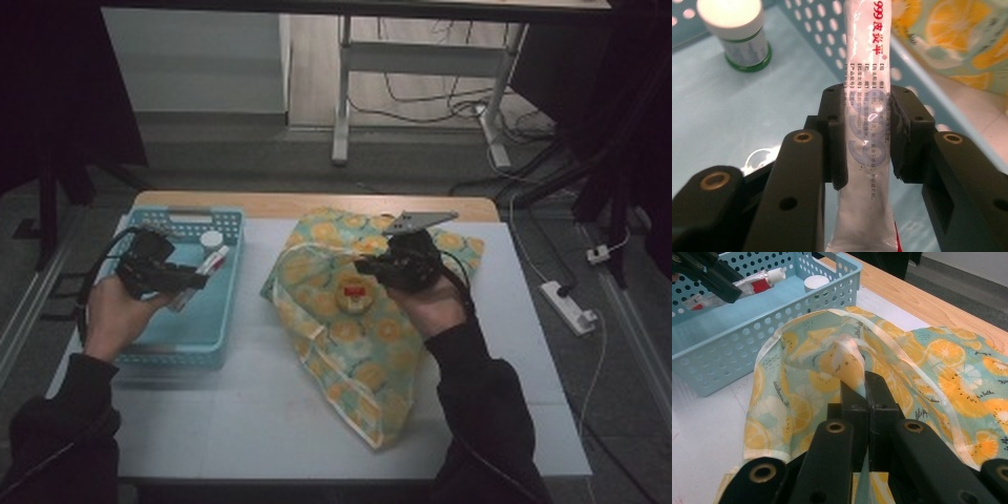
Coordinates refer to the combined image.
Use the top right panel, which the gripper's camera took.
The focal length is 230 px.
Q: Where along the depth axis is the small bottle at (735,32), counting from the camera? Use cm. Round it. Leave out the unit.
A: 16
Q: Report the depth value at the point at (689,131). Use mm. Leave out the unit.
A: 186
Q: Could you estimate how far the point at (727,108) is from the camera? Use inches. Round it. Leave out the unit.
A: 8
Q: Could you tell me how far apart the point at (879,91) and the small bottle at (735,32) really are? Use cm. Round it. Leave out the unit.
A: 12
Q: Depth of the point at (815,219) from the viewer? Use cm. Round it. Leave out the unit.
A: 5
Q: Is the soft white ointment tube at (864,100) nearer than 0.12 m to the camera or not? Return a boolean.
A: True
